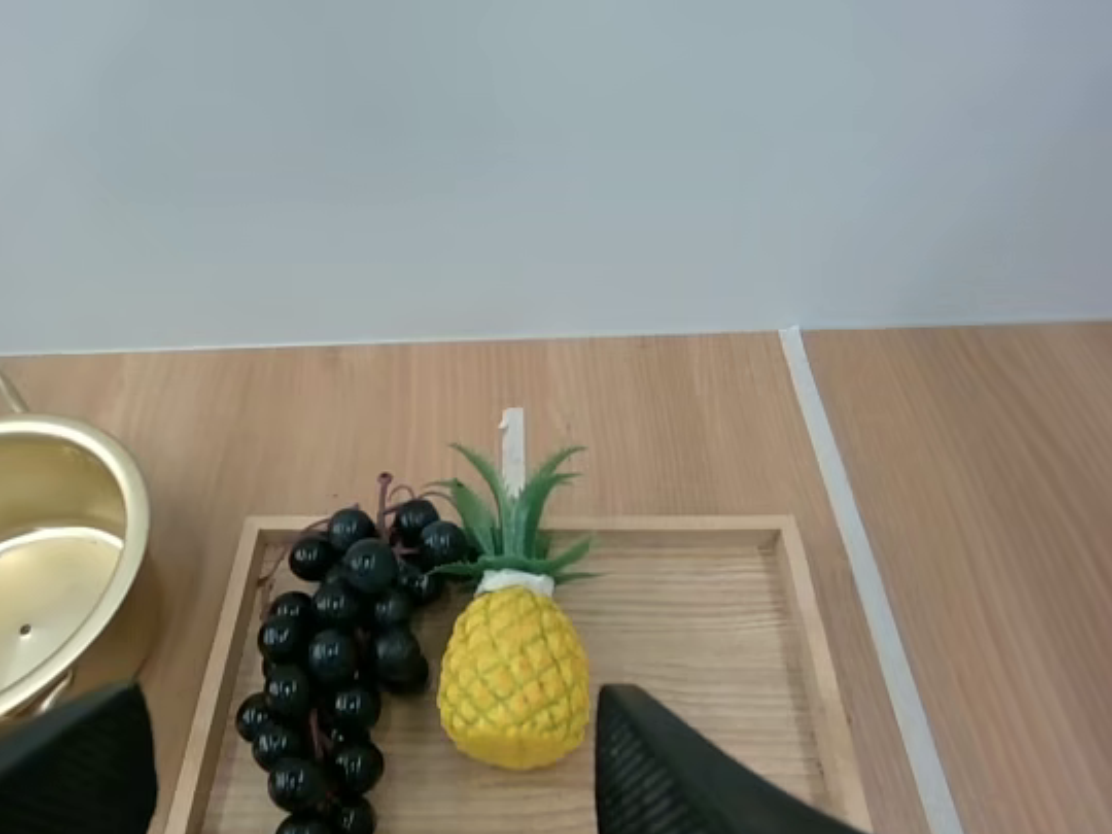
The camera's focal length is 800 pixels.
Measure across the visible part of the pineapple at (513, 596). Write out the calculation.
Physical size ≈ 10.9 cm
Endpoints: (513, 495), (513, 769)
Apparent size = 769 − 495 = 274 px
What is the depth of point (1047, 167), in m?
0.39
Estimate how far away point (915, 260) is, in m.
0.43
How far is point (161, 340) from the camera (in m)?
0.50
